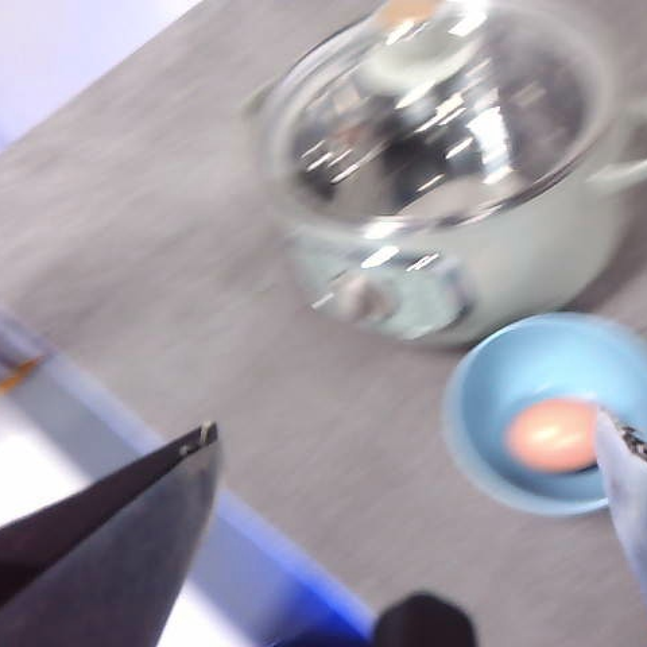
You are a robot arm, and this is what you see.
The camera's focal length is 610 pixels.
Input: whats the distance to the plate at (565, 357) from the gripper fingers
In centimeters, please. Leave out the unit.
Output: 26.9
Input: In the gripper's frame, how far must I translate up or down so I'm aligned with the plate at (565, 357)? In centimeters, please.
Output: 8.8 down
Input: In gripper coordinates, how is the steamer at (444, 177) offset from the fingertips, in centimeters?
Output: 2.7 to the right, 0.0 up, 40.9 forward
